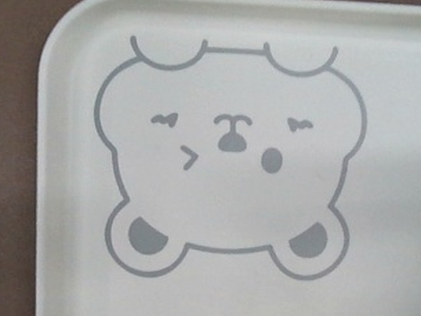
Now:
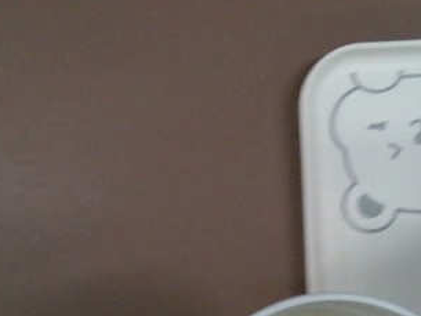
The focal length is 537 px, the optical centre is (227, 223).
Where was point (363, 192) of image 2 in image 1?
[138, 215]
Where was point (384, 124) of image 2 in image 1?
[175, 118]
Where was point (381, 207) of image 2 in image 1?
[164, 240]
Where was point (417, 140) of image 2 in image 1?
[223, 145]
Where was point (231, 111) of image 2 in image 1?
out of view
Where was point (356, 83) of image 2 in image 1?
[137, 52]
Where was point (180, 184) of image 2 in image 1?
out of view
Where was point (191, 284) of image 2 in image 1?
out of view
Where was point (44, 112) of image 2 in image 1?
out of view
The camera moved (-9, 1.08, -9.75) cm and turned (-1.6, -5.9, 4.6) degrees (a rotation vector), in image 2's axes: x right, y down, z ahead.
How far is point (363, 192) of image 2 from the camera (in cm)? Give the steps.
Same point in image 1: (138, 215)
Lens distortion: small
Without the rotation = (138, 215) rotated by (1.6, 5.9, -4.6) degrees = (193, 205)
Disparity in x = 193 − 363 = -170 px
Pixels from centre = 193 − 227 = -34 px
Depth = (focal length × move right − pixels from centre × move ahead) / disparity = (537 × (-9) − (-34) × (-9.75)) / (-170) = (-4833 − 331.5) / (-170) = -5164.5 / (-170) = 30.4 cm
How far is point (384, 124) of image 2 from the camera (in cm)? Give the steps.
Same point in image 1: (175, 118)
Lens distortion: small
Without the rotation = (175, 118) rotated by (1.6, 5.9, -4.6) degrees = (221, 105)
Disparity in x = 221 − 384 = -163 px
Pixels from centre = 221 − 227 = -6 px
Depth = (focal length × move right − pixels from centre × move ahead) / disparity = (537 × (-9) − (-6) × (-9.75)) / (-163) = (-4833 − 58.5) / (-163) = -4891.5 / (-163) = 30.0 cm
